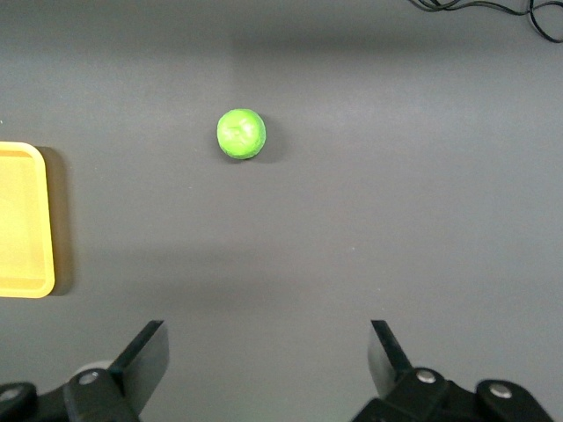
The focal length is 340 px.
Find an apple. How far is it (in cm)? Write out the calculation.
Pixel: (242, 134)
Opposite edges: (241, 108), (241, 159)
Size in pixels = 159 − 108 = 51 px
Physical size ≈ 7.3 cm
Depth = focal length × physical size / size in pixels = 340 × 7.3 / 51 = 48.7 cm
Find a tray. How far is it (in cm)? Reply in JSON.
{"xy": [47, 221], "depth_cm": 56.7}
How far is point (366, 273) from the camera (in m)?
0.583
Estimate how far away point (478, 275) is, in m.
0.576
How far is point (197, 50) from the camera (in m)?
0.531
